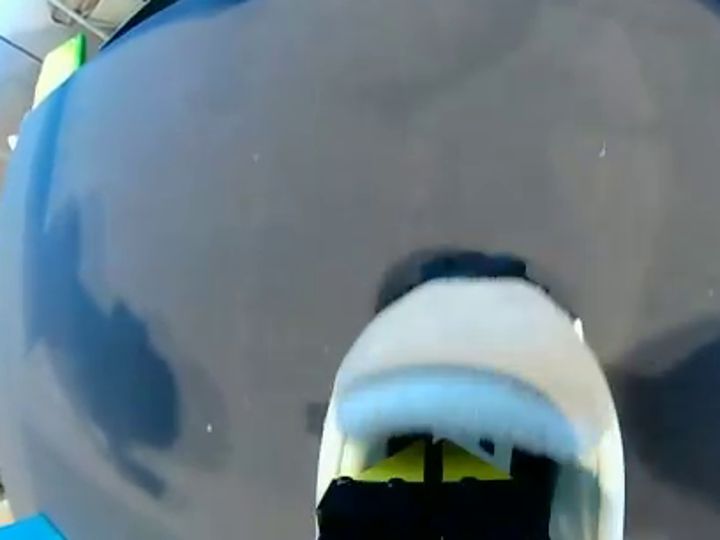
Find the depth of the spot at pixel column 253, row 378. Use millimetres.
Around 194 mm.
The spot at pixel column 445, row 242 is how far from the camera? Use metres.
Around 0.172 m.
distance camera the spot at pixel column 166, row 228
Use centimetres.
Around 23.6 cm.
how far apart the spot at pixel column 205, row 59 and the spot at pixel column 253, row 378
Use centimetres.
Around 25.5 cm.
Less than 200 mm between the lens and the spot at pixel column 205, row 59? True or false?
False.
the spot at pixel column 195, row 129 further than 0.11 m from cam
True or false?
True.
